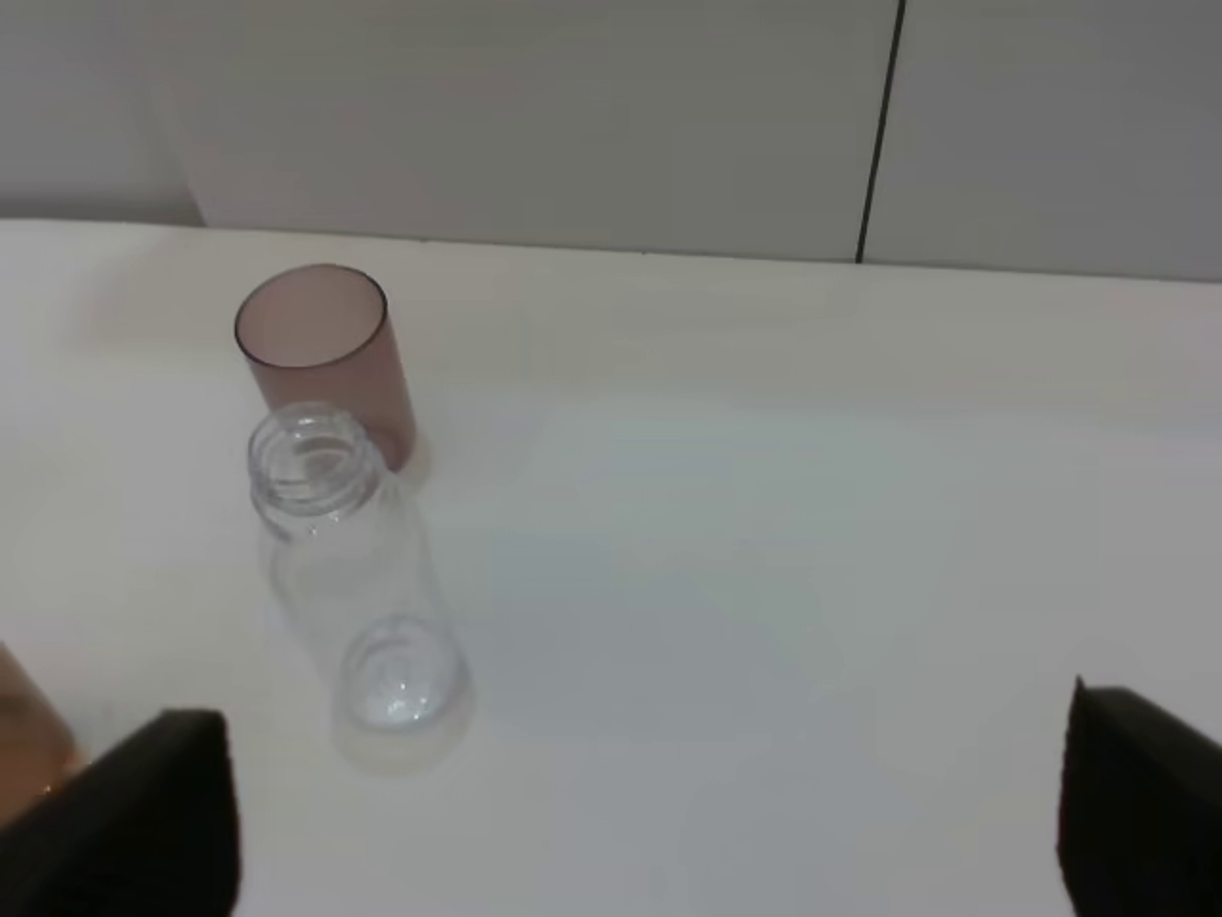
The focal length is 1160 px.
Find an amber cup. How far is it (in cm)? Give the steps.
Location: (316, 335)
Opposite edges: (261, 388), (398, 356)
Span in pixels = sqrt((398 - 261)^2 + (388 - 356)^2) = 141 px
Actual span: about 6.2 cm
Depth = focal length * actual span / span in pixels = 1160 * 6.2 / 141 = 51.0 cm
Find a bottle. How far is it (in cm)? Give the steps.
Location: (346, 564)
Opposite edges: (278, 591), (424, 546)
Span in pixels = sqrt((424 - 278)^2 + (591 - 546)^2) = 153 px
Actual span: about 5.4 cm
Depth = focal length * actual span / span in pixels = 1160 * 5.4 / 153 = 40.9 cm
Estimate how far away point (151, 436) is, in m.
0.596
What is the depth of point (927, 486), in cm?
56.6
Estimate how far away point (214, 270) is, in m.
0.675
